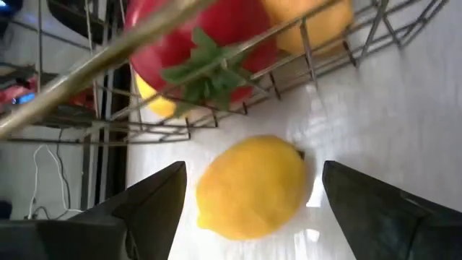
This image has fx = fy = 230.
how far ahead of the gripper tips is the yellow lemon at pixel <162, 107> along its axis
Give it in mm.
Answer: approx. 51mm
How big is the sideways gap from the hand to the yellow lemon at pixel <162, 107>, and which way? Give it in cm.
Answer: left 5.6cm
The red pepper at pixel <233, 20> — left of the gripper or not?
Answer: yes
